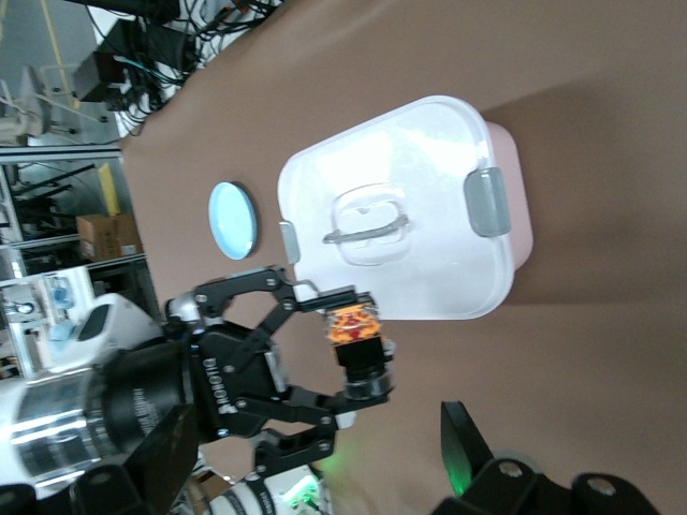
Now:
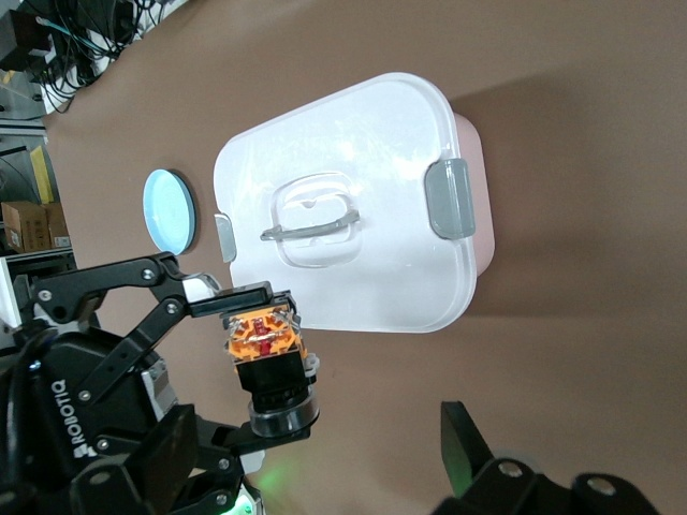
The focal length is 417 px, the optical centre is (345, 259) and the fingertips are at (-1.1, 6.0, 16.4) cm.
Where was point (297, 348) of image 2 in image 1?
[378, 334]
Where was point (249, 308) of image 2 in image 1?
[343, 305]
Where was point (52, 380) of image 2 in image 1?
[203, 358]
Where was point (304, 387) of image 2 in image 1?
[382, 364]
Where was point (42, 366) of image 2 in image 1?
[199, 348]
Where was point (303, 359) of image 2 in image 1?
[382, 343]
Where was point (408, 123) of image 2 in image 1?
[448, 139]
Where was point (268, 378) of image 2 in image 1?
[358, 356]
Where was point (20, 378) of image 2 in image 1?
[188, 355]
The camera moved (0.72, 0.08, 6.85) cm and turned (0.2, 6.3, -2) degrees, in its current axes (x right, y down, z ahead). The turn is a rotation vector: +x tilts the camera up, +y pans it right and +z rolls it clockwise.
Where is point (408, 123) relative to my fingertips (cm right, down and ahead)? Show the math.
In image 1: (448, 139)
Lens distortion: small
Corrected for the turn = (448, 139) rotated by (-0.2, -6.3, 2) degrees = (404, 146)
Disparity in y = 146 - 123 = 23 px
Pixels from centre = 146 - 259 = -113 px
Depth = (focal length * move down - pixels from centre * move ahead) / disparity = (417 * 0.08 - (-113) * 6.85) / 23 = (33.36 - (-774.05)) / 23 = 807.41 / 23 = 35.1 cm
Right of the camera = (x - centre x) * depth / focal length = (408 - 345) * 35.1 / 417 = 5.3 cm
Down from the camera = (y - centre y) * depth / focal length = (123 - 259) * 35.1 / 417 = -11.4 cm
Offset = (right, down, depth) - fingertips = (5.3, -11.4, 35.1) - (-1.1, 6.0, 16.4) = (6.4, -17.4, 18.7) cm
Between the fingers? no
